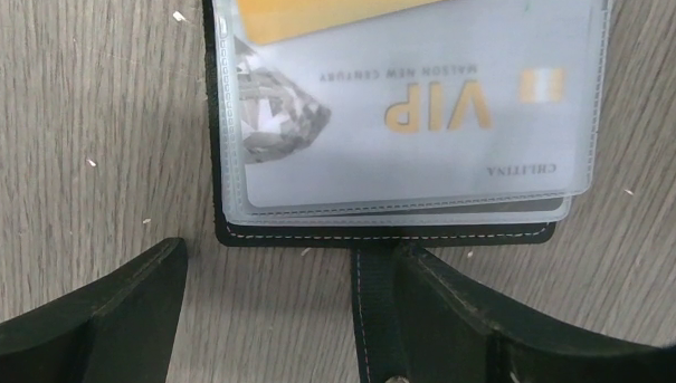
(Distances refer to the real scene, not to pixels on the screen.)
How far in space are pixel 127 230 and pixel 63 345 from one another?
7.8 cm

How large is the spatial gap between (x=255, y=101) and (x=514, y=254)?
0.319 ft

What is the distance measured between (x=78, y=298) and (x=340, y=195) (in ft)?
0.218

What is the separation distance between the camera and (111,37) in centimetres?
12.2

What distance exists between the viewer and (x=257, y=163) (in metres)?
0.122

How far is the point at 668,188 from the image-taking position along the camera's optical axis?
0.157 m

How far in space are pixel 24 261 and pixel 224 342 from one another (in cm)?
6.9

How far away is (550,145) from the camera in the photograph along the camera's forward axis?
0.130 m

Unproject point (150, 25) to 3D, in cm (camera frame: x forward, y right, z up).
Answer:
(12.2, -4.9, 4.4)

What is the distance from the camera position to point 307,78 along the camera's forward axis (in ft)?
0.383

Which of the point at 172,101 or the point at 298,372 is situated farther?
the point at 298,372

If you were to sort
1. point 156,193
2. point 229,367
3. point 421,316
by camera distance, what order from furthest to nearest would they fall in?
point 229,367
point 156,193
point 421,316

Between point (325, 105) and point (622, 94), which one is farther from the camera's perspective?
point (622, 94)

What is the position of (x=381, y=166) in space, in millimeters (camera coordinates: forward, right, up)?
(126, 11, 6)

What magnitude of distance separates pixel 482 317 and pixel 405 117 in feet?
0.179

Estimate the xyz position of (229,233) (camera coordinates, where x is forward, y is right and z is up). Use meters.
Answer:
(0.141, -0.032, -0.013)

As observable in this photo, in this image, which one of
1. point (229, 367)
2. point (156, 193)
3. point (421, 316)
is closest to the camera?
point (421, 316)

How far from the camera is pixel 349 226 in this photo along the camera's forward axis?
0.136m

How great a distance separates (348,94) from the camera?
119 millimetres

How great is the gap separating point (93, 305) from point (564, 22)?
0.400 feet

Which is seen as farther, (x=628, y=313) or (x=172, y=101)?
(x=628, y=313)

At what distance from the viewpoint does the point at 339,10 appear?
11.2cm

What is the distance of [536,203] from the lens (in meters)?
0.136
